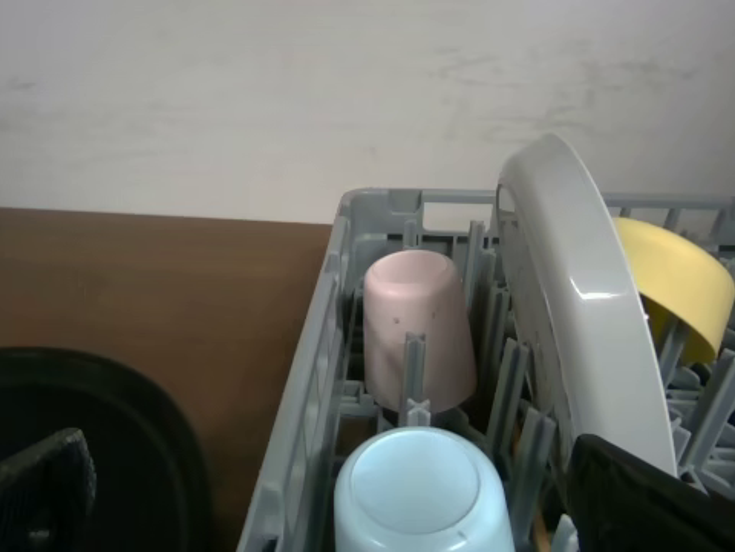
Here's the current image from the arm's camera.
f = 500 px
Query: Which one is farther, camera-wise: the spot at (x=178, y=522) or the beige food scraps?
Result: Not found
Query: Quick one: depth of the spot at (x=668, y=313)? In cm, please. No need to be exact. Just the number.
Result: 30
Query: Which is closer to the camera if you compare the spot at (x=138, y=203) and the blue cup?
Result: blue cup
